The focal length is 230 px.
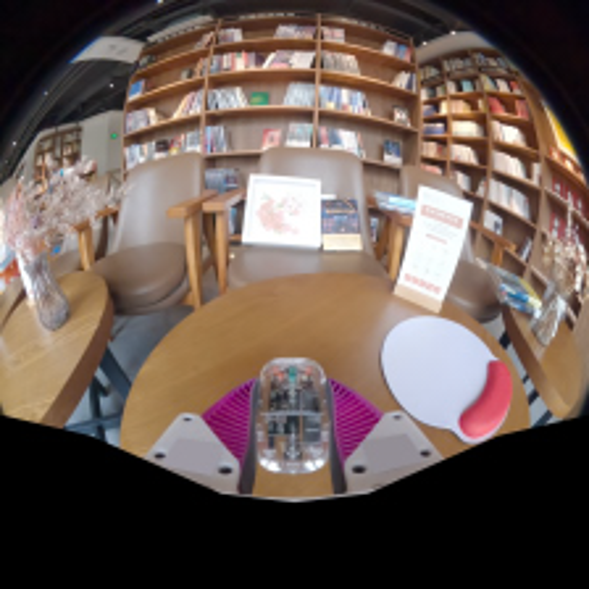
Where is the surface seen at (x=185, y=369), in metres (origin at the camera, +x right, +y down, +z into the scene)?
(-0.138, 0.096, 0.257)

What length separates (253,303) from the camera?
385 millimetres

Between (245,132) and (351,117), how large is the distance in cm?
91.1

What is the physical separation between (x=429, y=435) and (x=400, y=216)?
619 mm

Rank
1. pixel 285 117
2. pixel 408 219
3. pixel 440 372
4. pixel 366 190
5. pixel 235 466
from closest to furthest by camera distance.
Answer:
pixel 235 466
pixel 440 372
pixel 408 219
pixel 285 117
pixel 366 190

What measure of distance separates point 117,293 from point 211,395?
568mm

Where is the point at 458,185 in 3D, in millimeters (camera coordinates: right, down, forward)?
(907, -597, 913)

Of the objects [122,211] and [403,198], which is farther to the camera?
[122,211]

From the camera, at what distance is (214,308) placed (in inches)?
14.35

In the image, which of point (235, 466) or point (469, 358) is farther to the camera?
point (469, 358)

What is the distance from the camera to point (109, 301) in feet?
1.22

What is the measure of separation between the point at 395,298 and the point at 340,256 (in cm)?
40.9

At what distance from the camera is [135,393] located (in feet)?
0.69

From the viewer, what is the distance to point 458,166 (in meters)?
2.14

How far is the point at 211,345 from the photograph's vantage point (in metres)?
0.30

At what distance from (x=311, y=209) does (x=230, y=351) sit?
716 mm

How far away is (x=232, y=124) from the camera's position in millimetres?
1561

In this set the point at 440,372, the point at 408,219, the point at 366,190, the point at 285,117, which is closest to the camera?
the point at 440,372

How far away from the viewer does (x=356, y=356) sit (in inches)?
11.68

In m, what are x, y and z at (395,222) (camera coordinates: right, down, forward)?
(0.324, -0.229, 0.664)

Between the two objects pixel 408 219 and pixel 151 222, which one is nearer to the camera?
pixel 408 219

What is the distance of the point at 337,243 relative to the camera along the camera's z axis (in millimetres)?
855

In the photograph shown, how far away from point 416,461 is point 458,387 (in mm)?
263
